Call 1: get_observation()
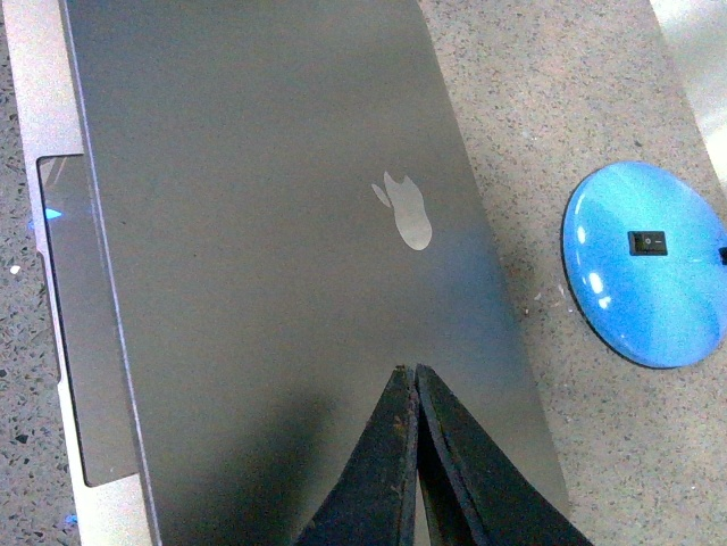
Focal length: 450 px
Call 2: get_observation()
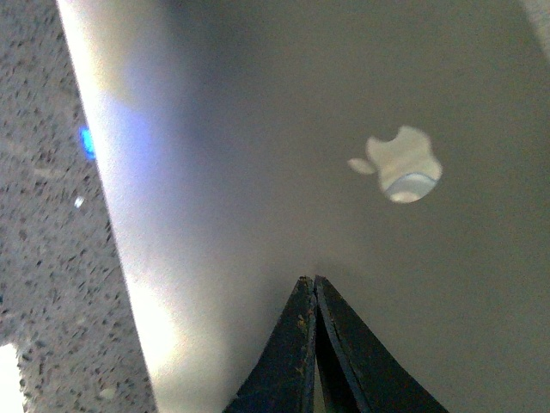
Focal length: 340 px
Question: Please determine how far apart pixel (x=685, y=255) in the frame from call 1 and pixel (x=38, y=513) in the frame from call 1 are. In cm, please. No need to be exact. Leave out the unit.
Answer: 36

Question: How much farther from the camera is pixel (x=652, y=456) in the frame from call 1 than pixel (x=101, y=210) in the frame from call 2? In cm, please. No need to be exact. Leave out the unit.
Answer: 15

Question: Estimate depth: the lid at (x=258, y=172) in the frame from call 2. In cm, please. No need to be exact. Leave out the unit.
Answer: 12

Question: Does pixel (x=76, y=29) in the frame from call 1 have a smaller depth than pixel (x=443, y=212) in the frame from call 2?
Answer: yes

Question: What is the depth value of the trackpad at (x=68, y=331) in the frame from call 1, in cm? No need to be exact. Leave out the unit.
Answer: 18

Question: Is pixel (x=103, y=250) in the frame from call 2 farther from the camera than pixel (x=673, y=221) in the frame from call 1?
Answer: no

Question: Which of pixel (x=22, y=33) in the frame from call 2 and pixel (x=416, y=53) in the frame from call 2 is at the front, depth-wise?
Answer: pixel (x=22, y=33) in the frame from call 2

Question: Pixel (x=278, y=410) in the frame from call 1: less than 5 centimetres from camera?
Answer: no

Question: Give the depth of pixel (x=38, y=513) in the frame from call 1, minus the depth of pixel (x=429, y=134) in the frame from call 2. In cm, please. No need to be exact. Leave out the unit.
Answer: 2

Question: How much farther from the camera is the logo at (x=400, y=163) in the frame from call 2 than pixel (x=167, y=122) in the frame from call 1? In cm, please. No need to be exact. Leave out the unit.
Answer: 4

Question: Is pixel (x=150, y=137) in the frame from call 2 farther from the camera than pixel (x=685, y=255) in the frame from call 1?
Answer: no

